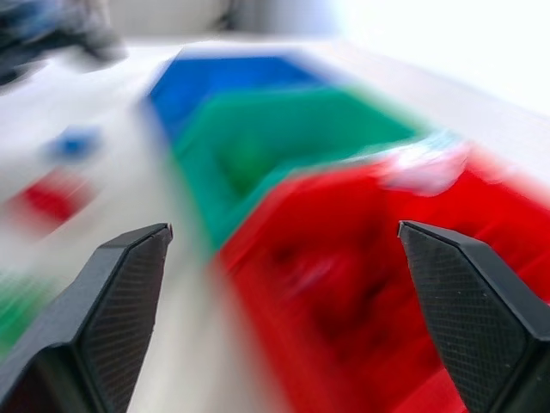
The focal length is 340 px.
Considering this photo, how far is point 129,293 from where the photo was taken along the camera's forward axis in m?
0.071

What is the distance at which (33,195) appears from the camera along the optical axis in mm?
242

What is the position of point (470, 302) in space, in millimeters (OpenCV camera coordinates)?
(41, 20, 70)

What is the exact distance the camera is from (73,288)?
62mm

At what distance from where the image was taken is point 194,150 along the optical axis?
0.844ft

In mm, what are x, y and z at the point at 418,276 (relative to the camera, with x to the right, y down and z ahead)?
(41, 20, 93)

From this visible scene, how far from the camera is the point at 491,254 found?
2.87 inches

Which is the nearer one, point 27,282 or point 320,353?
point 320,353

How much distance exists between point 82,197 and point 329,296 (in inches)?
8.25

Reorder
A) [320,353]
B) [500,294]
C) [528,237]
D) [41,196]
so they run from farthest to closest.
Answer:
1. [41,196]
2. [528,237]
3. [320,353]
4. [500,294]

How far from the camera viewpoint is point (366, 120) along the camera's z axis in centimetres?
30.1

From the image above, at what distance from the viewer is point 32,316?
0.175 m

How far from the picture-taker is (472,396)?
2.74 inches

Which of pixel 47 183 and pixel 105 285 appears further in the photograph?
pixel 47 183

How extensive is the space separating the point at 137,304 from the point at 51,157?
30.2 centimetres

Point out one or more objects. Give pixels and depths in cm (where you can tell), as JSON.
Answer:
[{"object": "red block", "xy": [51, 195], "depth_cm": 24.5}, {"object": "blue block", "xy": [76, 143], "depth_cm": 31.3}, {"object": "red bin", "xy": [361, 259]}, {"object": "table", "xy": [137, 155]}, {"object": "green bin", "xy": [284, 138]}, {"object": "blue bin", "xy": [223, 72]}]

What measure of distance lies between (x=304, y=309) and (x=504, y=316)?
117 mm

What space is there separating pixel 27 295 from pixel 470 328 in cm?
21.7
